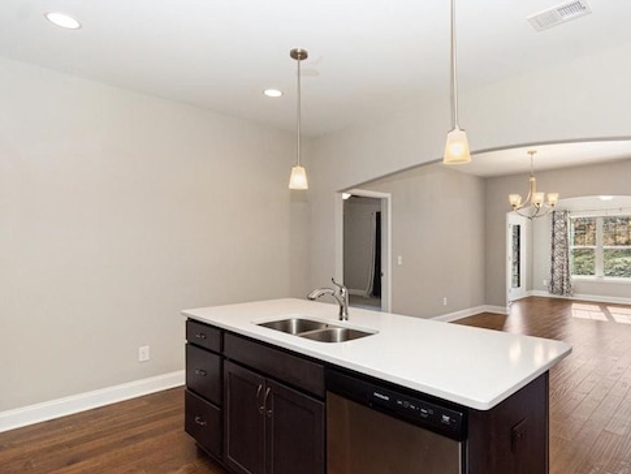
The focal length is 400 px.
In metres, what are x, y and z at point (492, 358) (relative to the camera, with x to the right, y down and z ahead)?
(0.71, 0.48, 1.54)

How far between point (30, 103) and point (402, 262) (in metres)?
4.49

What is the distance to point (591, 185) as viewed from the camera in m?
6.22

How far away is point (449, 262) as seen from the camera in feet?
22.0

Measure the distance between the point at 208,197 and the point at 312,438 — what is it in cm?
283

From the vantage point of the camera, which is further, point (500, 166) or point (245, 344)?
point (500, 166)

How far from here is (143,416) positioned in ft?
10.6

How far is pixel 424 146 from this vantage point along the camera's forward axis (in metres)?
3.55

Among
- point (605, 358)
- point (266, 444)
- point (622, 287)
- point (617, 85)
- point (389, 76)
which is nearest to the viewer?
point (266, 444)

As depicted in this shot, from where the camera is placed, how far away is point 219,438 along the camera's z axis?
2351 mm

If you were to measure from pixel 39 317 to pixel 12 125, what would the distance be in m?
1.40

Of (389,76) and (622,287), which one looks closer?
(389,76)

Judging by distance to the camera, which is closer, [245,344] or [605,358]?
[245,344]

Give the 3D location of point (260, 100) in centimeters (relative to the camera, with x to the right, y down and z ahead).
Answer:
(-48, -123, 372)

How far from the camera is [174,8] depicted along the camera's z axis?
90.7 inches

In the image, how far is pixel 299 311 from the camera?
2658 millimetres

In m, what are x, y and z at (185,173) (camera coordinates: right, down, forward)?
(-1.20, -0.59, 3.92)

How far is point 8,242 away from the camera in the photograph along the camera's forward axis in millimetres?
3093

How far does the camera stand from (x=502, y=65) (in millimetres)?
2780

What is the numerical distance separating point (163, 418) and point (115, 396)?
0.60 m

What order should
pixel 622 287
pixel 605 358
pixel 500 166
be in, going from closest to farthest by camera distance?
pixel 605 358, pixel 500 166, pixel 622 287

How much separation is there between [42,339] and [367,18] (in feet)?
10.6

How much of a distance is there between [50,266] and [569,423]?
409 centimetres
